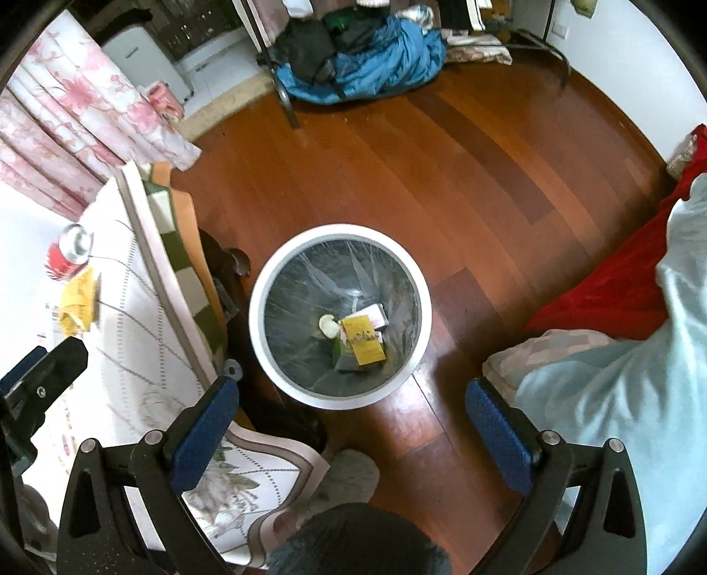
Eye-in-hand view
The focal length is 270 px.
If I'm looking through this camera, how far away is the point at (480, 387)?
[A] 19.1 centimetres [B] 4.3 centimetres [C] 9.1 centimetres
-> C
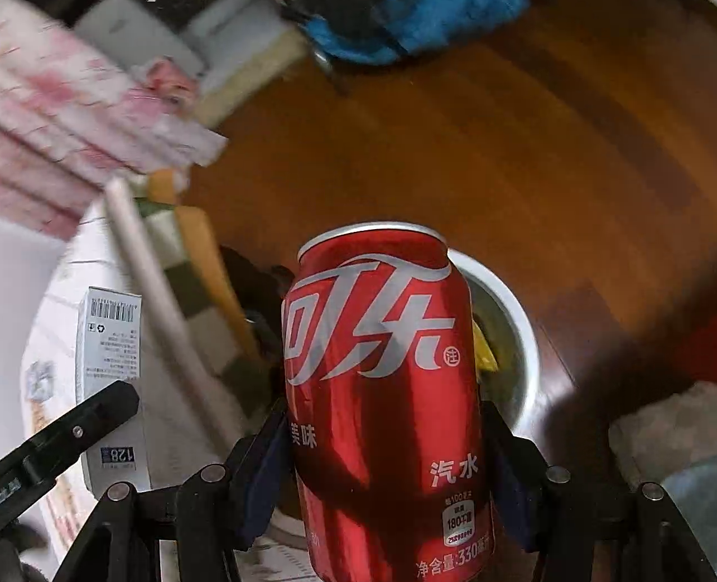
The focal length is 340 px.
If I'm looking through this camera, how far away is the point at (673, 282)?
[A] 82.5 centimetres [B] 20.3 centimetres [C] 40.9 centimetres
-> C
